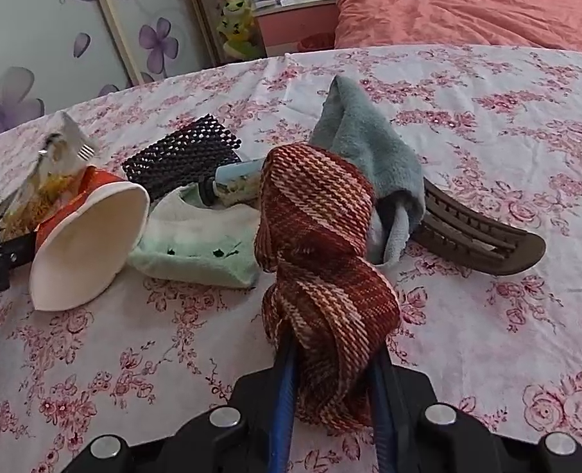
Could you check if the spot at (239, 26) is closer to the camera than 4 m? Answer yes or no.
yes
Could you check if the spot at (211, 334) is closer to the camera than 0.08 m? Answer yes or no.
no
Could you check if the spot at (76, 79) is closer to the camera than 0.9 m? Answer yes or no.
no
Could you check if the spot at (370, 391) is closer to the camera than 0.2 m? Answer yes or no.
yes
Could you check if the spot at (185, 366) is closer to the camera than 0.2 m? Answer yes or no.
yes
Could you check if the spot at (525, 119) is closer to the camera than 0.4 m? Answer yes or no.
yes
